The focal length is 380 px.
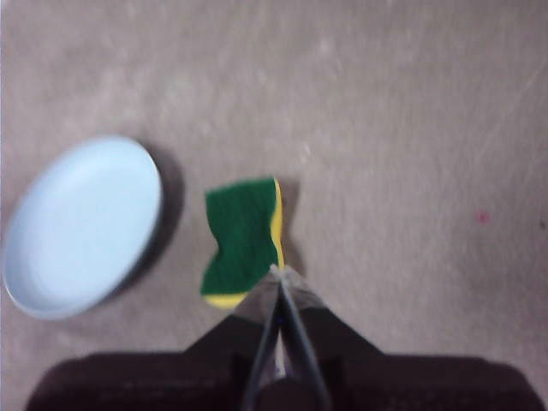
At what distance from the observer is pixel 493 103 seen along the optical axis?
1.044ft

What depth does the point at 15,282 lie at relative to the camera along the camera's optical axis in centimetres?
40.0

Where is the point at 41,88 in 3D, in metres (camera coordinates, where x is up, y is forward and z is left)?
(0.177, 0.590, 0.364)

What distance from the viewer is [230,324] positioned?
3.59 inches

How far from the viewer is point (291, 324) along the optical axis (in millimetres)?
101

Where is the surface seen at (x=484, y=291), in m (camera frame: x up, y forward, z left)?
(-0.060, 0.265, -0.139)

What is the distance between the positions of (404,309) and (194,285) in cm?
18.2

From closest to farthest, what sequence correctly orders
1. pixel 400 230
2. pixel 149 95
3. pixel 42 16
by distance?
1. pixel 400 230
2. pixel 149 95
3. pixel 42 16

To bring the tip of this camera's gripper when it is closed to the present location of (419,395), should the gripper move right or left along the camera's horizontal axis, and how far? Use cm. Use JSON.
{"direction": "right", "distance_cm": 1.9}

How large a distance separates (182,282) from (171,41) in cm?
33.9

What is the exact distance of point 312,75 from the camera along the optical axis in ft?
1.32

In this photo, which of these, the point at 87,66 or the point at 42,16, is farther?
the point at 42,16

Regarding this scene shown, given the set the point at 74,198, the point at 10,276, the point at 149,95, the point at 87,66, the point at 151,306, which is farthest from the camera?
the point at 87,66

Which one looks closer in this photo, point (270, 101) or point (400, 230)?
point (400, 230)

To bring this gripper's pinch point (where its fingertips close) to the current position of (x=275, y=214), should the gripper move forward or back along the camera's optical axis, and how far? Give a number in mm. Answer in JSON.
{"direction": "forward", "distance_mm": 186}

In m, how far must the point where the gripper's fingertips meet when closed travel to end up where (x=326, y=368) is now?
0.07

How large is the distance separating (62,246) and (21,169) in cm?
17.2

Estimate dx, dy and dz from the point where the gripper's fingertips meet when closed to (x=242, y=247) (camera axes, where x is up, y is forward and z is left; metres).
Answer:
(-0.008, 0.171, 0.030)

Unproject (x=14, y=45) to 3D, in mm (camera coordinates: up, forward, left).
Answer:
(287, 696, 483)

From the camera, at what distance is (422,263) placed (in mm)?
287

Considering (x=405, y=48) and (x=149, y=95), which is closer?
(x=405, y=48)

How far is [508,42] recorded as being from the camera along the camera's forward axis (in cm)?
33.8

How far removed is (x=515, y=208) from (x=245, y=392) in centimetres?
27.5

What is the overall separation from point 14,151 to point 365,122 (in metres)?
0.49

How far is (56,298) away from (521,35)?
495mm

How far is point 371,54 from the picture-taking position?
387 mm

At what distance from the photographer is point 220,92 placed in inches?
17.46
